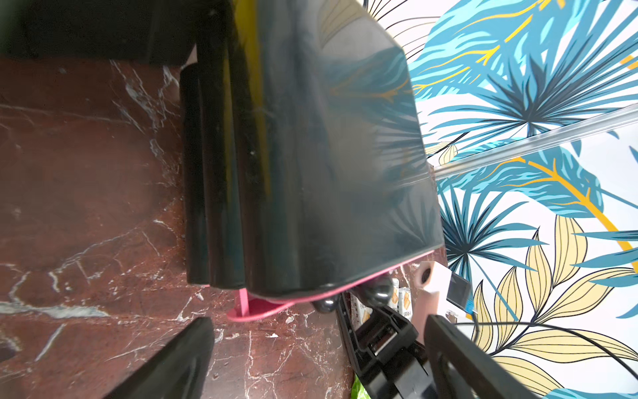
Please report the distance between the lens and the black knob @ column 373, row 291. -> 16.6 cm
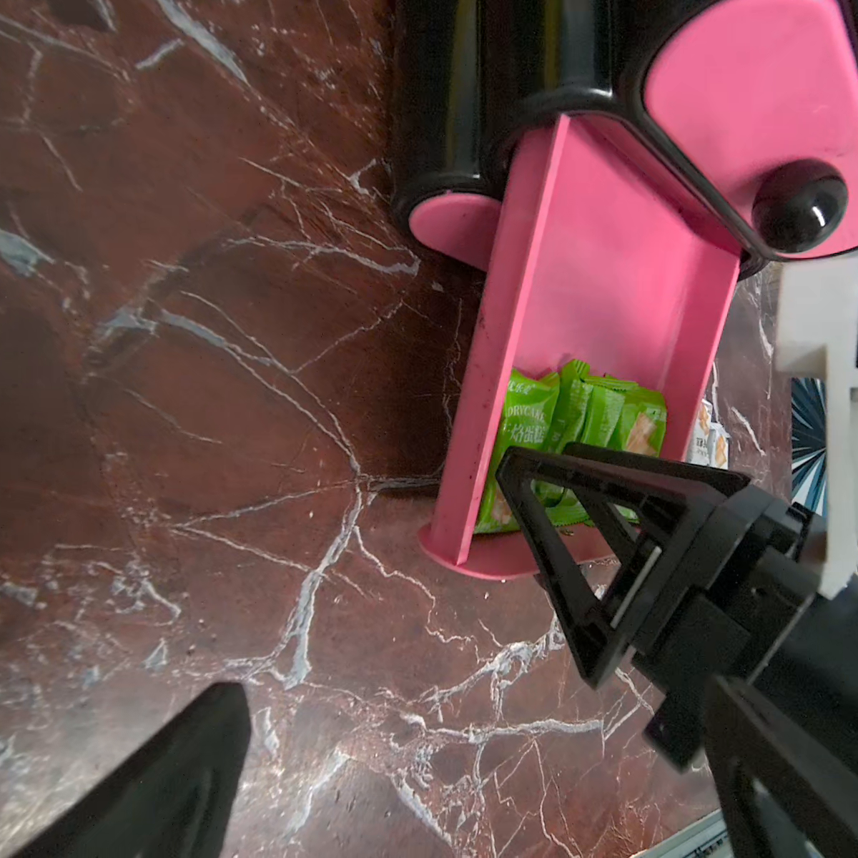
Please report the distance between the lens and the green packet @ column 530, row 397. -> 20.7 cm
